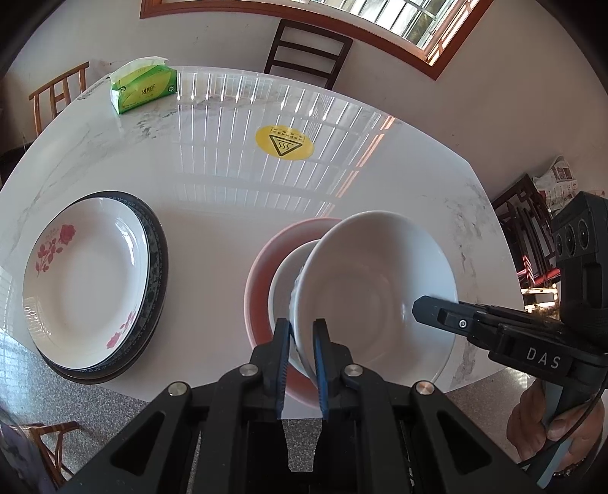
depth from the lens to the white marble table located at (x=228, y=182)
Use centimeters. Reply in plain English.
In camera coordinates, the white marble table located at (x=228, y=182) has a depth of 27.3 cm.
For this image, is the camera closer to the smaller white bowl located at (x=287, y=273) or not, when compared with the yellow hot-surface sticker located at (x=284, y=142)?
Yes.
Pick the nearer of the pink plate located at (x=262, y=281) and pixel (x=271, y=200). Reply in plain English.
Comparing how far the pink plate located at (x=262, y=281) and pixel (x=271, y=200) are from the camera, the nearer is the pink plate located at (x=262, y=281).
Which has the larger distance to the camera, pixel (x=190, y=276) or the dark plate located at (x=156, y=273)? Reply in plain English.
Ranking pixel (x=190, y=276) and the dark plate located at (x=156, y=273) by depth, the farther comes out as pixel (x=190, y=276).
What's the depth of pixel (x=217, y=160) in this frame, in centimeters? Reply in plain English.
Pixel (x=217, y=160) appears at a camera distance of 28.5 cm.
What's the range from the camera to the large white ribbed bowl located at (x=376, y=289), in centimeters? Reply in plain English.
From the lens, the large white ribbed bowl located at (x=376, y=289) is about 15.8 cm away.
